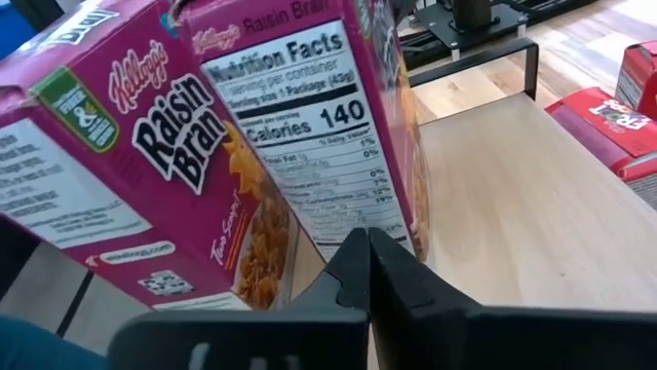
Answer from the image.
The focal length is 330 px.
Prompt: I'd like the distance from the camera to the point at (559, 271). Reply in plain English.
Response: The point at (559, 271) has a depth from the camera of 11.6 centimetres.

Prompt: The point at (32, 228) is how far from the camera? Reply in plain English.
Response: Looking through the camera, the point at (32, 228) is about 9.2 centimetres away.

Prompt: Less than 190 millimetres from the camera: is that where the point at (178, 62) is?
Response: yes

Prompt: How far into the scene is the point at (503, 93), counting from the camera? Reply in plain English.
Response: The point at (503, 93) lies at roughly 44.1 centimetres from the camera.

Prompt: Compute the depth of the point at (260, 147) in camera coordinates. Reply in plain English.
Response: The camera sees the point at (260, 147) at a depth of 9.1 centimetres.

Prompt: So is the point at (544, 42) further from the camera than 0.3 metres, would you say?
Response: yes

